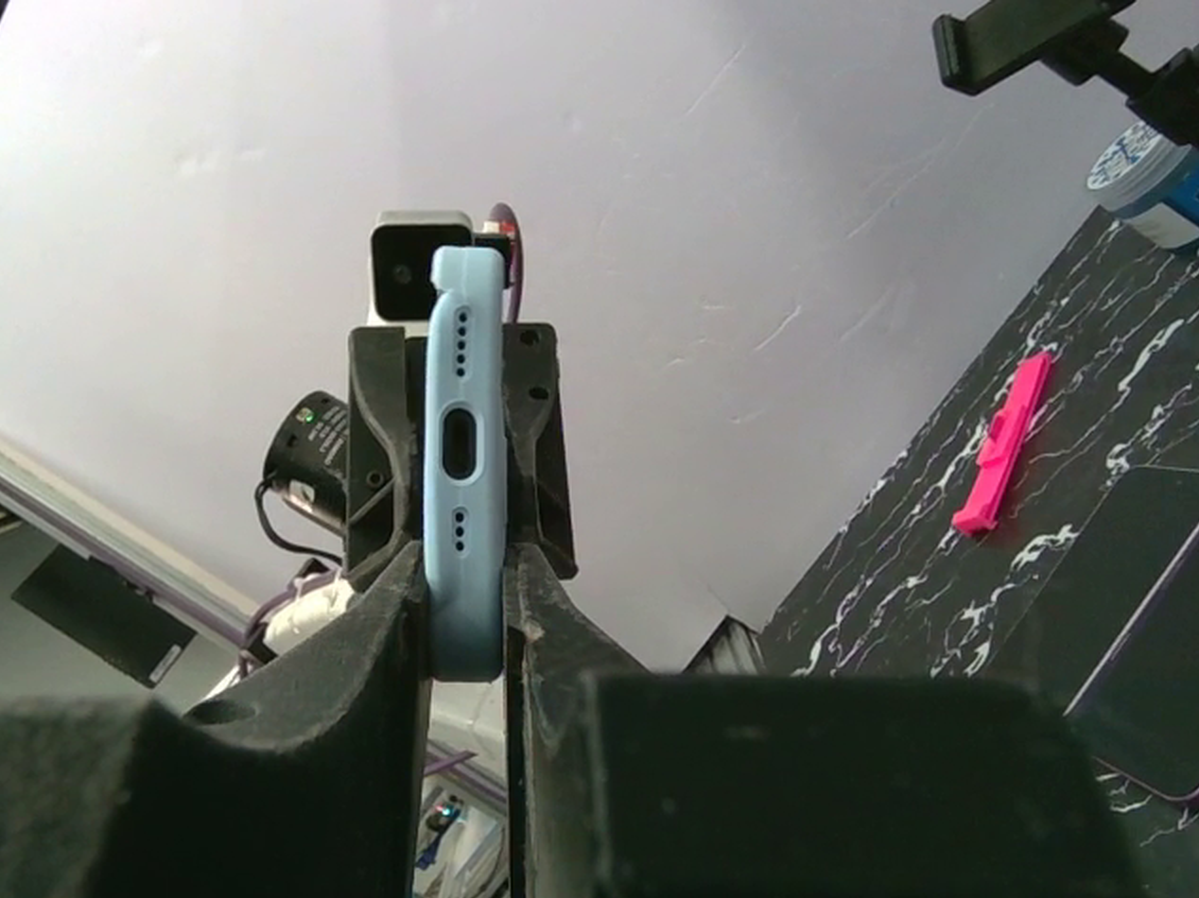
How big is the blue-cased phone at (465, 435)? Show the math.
Real size: about 7.0 cm
Edge pixels: (459, 680), (470, 249)
Size in pixels = sqrt((470 - 459)^2 + (680 - 249)^2) = 431 px
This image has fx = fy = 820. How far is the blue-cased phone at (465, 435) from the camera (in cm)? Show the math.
Depth = focal length * real size / size in pixels = 820 * 7.0 / 431 = 13.3 cm
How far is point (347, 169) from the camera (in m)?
0.789
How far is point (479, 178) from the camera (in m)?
0.778
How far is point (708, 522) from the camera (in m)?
0.827
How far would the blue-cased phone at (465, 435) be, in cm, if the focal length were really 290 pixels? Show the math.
Depth = focal length * real size / size in pixels = 290 * 7.0 / 431 = 4.7 cm
